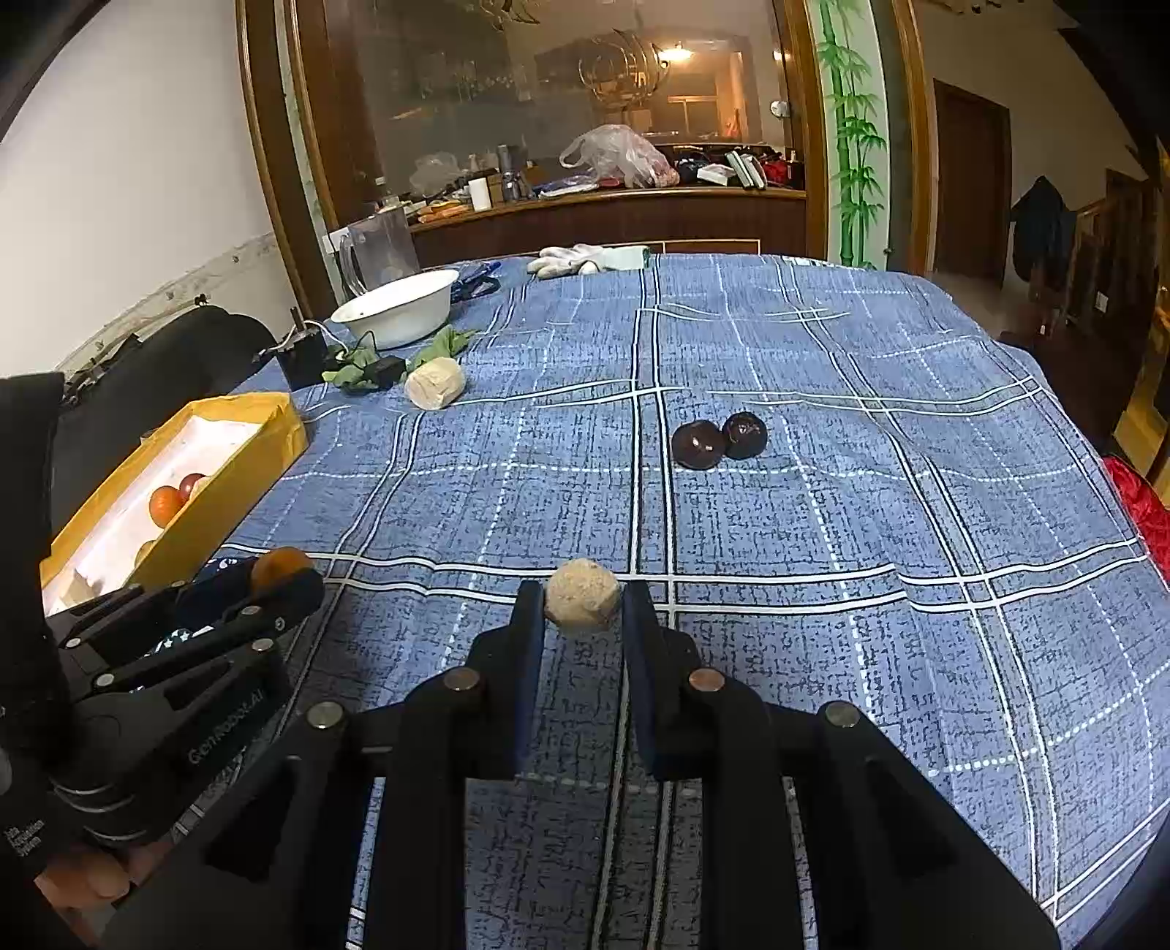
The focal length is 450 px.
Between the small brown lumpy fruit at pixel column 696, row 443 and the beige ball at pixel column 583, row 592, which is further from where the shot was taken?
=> The small brown lumpy fruit.
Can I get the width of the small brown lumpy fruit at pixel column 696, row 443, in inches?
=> 1.1 inches or so.
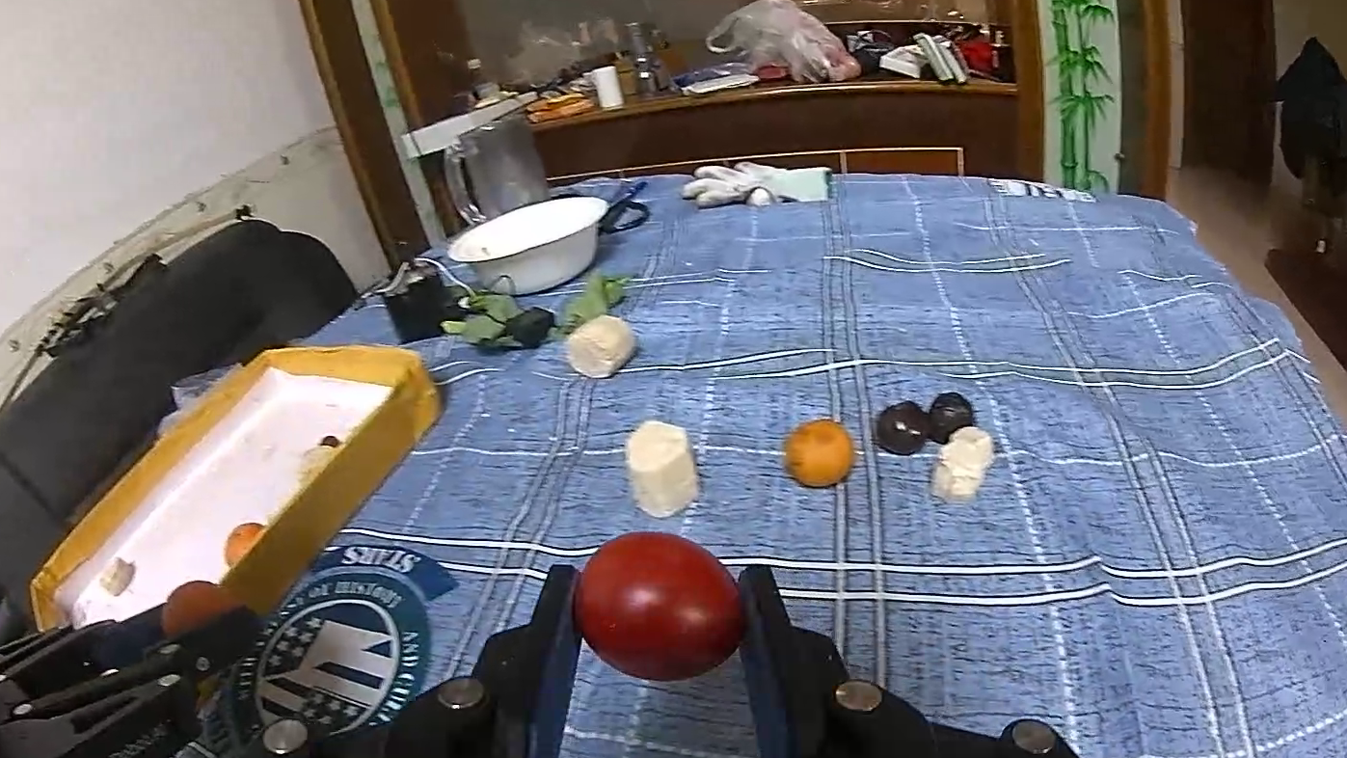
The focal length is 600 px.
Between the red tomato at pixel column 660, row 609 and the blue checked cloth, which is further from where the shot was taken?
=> The blue checked cloth.
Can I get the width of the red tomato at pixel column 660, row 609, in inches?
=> 1.2 inches or so.
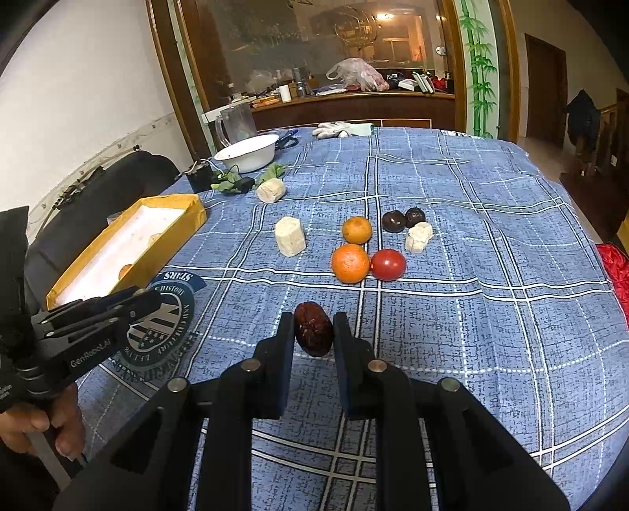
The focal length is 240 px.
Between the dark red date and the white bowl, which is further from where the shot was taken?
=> The white bowl.
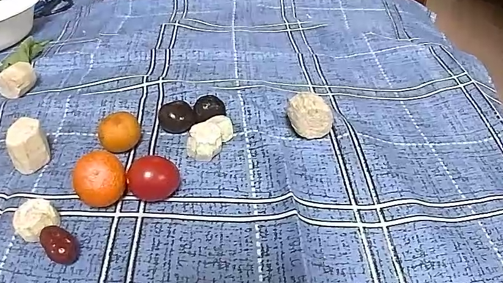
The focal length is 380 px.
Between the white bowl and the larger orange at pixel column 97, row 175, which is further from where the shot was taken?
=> The white bowl.
